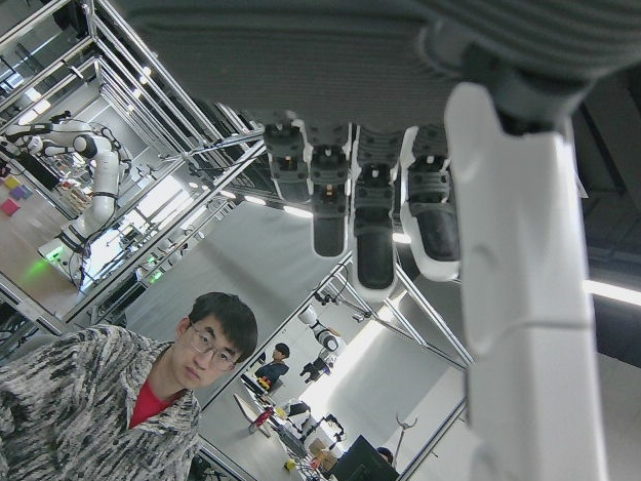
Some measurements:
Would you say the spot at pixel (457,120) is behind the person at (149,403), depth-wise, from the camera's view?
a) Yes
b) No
b
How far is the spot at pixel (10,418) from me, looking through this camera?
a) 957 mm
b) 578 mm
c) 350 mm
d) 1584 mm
a
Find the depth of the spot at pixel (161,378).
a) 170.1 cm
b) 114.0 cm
b
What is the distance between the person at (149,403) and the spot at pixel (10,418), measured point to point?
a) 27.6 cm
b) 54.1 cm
a
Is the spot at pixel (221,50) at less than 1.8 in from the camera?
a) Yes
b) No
b
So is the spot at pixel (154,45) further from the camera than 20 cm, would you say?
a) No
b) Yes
a
